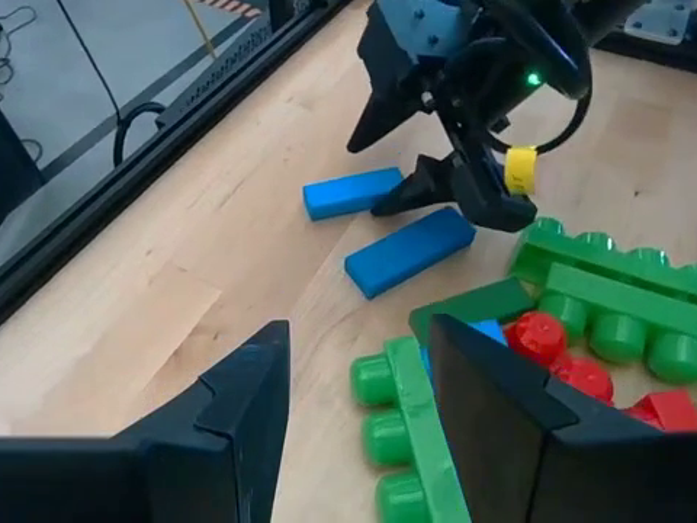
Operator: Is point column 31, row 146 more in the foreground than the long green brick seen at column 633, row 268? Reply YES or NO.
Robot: NO
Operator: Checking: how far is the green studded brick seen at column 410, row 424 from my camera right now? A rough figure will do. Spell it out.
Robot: Two hundred thirty-five millimetres
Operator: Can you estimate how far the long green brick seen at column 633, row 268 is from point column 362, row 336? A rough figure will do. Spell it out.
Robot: One hundred sixty-nine millimetres
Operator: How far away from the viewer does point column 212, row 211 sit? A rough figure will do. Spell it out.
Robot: Three hundred fifty-four millimetres
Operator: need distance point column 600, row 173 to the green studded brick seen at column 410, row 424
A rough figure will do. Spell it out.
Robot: Two hundred seventy-three millimetres
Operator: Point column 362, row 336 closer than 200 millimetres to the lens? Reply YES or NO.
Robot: NO
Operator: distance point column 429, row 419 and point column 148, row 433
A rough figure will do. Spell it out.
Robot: One hundred ninety-nine millimetres
